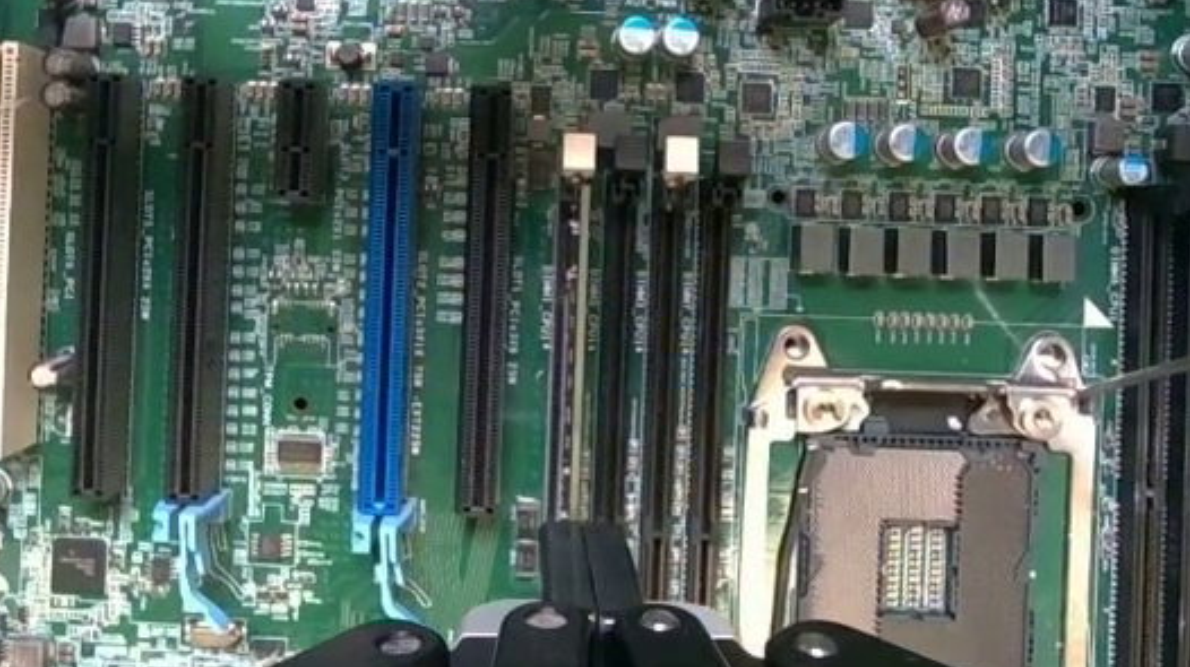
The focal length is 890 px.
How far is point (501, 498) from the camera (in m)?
0.194
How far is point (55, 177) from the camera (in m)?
0.193
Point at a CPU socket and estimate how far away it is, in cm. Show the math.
Pixel: (924, 525)
Opposite edges: (740, 507), (1092, 523)
Size in pixels = sqrt((1092 - 740)^2 + (523 - 507)^2) = 352 px
Actual size: about 7.7 cm
Depth = focal length * actual size / size in pixels = 890 * 7.7 / 352 = 19.5 cm
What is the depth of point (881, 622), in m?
0.191
